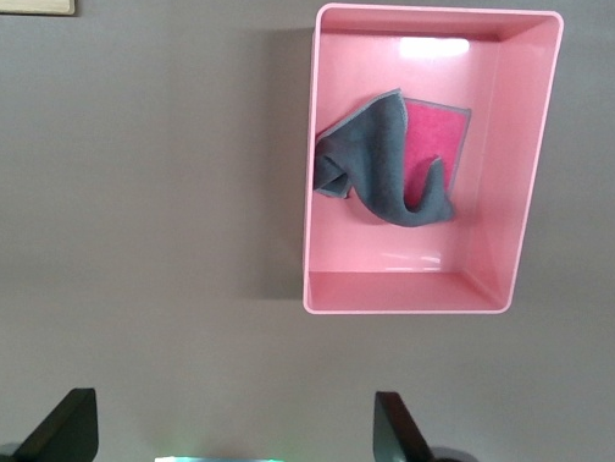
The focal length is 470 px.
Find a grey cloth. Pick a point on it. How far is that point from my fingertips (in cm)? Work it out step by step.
Where the fingertips would meet: pixel (240, 402), depth ≈ 16.4 cm
Grey cloth: pixel (359, 154), depth ≈ 55.7 cm
Forward = object depth − fingertip depth = 55.7 − 16.4 = 39.3 cm
Right of the fingertips ≈ 11.4 cm
Down from the fingertips ≈ -14.9 cm
Distance = √(forward² + right² + down²) = √(39.3² + 11.4² + (-14.9)²) = 43.5 cm
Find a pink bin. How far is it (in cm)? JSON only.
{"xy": [483, 60], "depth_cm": 55.2}
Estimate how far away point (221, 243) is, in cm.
60.7
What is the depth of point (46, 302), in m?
0.623
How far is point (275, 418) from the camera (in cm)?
68.8
